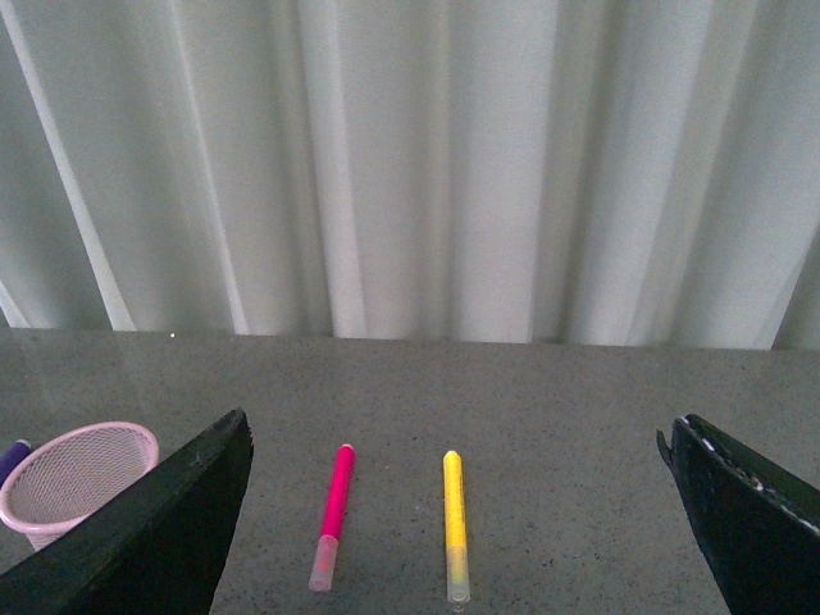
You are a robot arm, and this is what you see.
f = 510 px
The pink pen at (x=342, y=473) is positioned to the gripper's left.
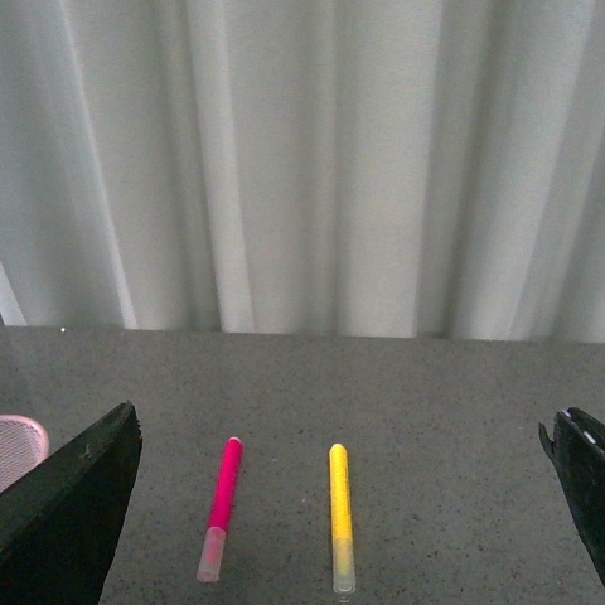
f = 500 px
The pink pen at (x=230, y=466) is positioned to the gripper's left.
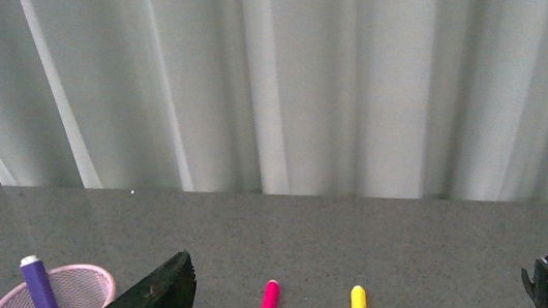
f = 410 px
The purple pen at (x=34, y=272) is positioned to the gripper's left.
